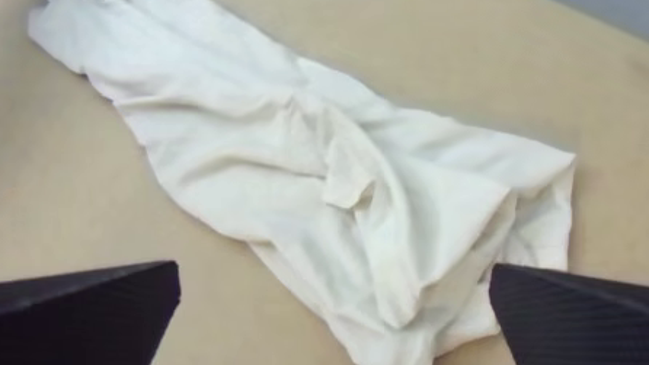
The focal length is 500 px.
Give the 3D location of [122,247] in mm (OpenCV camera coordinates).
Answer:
(-166, 56, 388)

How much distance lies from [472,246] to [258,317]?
0.521 ft

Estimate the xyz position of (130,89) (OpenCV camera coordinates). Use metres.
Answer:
(-0.185, -0.086, 0.443)

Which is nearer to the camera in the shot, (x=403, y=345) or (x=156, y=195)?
(x=403, y=345)

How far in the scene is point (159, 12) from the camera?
0.477 meters

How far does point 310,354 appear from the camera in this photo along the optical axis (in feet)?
1.098

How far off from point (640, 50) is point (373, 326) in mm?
375

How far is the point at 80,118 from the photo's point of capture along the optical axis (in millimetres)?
455

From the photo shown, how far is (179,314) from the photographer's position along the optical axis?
358 millimetres

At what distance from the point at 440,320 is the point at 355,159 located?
0.121 metres

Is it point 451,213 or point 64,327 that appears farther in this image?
point 451,213

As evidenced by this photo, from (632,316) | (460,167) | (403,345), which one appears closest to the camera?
(632,316)

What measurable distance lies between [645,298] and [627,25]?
0.620 meters

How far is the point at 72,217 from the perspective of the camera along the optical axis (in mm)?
406

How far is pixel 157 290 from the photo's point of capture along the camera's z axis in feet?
0.319

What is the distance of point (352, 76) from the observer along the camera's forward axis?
1.424 ft

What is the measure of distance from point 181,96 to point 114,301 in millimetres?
357

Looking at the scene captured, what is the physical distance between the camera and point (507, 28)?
43.8 centimetres

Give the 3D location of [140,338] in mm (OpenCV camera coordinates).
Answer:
(-36, 31, 90)

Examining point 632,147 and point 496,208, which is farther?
point 632,147

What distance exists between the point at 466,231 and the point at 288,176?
140 millimetres

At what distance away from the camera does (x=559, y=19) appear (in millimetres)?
436

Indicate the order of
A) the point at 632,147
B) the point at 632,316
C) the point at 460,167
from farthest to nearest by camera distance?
the point at 632,147
the point at 460,167
the point at 632,316
